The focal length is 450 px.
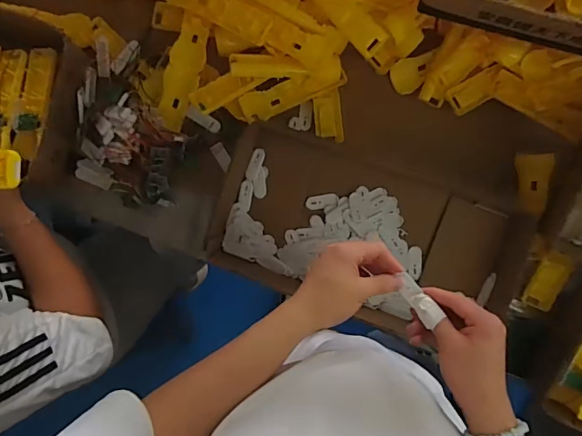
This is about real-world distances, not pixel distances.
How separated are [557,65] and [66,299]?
2.463 feet

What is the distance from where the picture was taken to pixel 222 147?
0.695m

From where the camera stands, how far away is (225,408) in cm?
42.2

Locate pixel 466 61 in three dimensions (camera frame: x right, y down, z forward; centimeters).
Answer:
(25.9, -23.1, 66.0)

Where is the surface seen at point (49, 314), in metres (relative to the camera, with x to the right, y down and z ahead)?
(-0.327, 0.130, 0.606)

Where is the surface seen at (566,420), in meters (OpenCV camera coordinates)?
(0.385, 0.282, 0.625)

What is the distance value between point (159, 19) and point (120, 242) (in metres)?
0.438

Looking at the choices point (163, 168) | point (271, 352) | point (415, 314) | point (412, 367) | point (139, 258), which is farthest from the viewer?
point (139, 258)

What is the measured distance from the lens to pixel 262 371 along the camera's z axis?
43.5 cm

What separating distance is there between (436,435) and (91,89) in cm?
64.6

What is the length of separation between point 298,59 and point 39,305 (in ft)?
1.645

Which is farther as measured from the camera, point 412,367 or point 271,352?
point 412,367

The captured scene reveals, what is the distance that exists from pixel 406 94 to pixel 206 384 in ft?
1.683

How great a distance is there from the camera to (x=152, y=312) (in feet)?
3.031

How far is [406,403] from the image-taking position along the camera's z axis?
1.193 ft

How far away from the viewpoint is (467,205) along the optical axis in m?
0.664

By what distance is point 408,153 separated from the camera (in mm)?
685

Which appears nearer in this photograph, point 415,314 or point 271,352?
point 271,352

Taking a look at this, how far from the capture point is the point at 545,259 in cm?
65.9

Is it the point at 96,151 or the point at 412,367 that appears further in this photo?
the point at 96,151

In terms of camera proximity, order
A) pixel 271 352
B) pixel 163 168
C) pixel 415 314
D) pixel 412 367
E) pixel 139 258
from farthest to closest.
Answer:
pixel 139 258
pixel 163 168
pixel 412 367
pixel 415 314
pixel 271 352

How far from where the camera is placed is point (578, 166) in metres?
0.571

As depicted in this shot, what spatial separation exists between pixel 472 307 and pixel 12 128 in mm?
652
